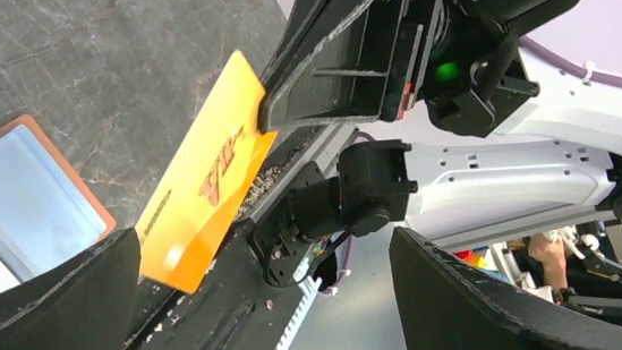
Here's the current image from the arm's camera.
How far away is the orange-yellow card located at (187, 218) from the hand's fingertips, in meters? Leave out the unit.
0.041
